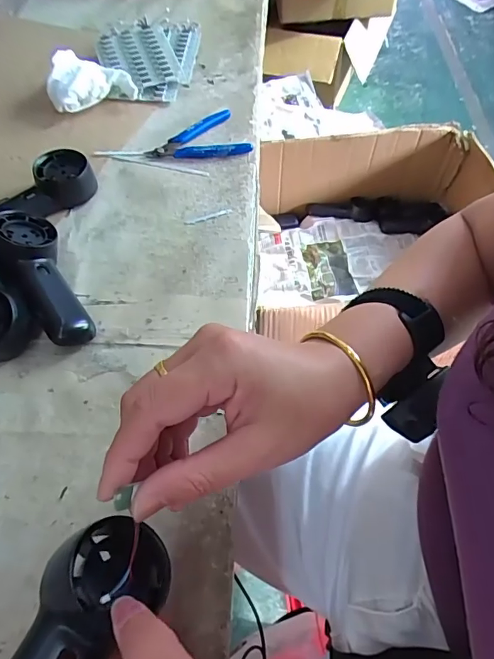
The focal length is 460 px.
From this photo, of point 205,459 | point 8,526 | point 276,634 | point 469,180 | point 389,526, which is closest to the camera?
point 205,459

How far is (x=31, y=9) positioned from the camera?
0.74 meters

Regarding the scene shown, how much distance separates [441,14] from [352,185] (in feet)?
5.80

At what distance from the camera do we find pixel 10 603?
295 mm

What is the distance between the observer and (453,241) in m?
0.35

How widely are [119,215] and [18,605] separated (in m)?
0.36

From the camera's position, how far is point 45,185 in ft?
1.56

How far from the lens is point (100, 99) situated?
1.906ft

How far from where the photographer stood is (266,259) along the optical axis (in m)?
0.96

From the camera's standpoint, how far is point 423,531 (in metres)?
0.35

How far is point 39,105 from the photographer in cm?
58.5

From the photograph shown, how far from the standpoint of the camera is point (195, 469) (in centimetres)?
21.7

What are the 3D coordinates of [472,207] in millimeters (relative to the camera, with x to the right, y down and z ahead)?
(175, -94, 354)

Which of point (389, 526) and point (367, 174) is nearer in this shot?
point (389, 526)

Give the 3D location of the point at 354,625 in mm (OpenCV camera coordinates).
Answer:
(80, 222, 342)

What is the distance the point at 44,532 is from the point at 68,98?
1.623ft

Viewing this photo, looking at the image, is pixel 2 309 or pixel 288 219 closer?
pixel 2 309

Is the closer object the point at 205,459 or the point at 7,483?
the point at 205,459

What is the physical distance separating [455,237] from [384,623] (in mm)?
285

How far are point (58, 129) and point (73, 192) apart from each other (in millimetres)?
143

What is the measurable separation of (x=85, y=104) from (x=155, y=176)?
0.16m

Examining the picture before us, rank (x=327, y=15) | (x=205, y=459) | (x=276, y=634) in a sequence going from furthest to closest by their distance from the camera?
(x=327, y=15) → (x=276, y=634) → (x=205, y=459)

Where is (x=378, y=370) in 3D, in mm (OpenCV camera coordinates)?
(84, 26, 293)
